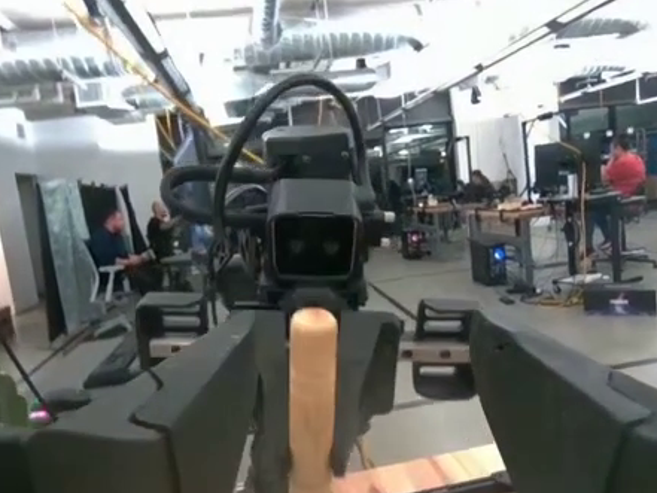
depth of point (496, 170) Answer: Close to 6.13 m.
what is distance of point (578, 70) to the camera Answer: Approximately 5.73 m.
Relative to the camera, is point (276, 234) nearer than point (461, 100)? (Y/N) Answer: Y
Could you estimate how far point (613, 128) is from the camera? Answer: Approximately 5.77 m.
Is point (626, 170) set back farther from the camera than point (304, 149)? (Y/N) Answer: Y
